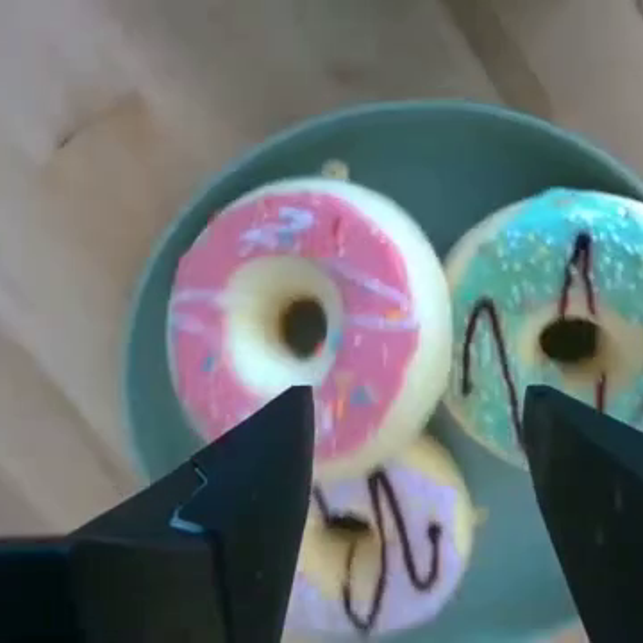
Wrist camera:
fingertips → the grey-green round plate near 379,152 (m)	0.09
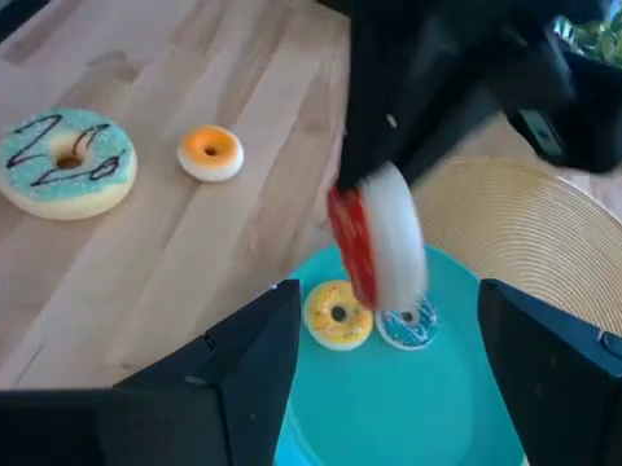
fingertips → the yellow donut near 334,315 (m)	0.19
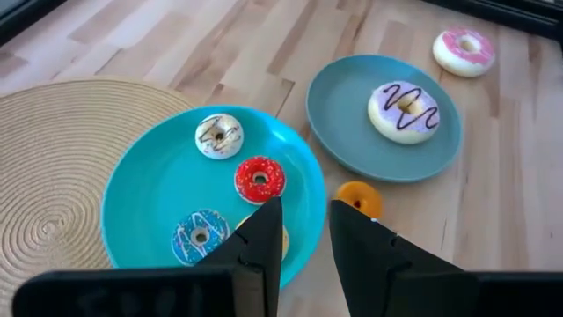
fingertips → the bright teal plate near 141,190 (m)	0.22
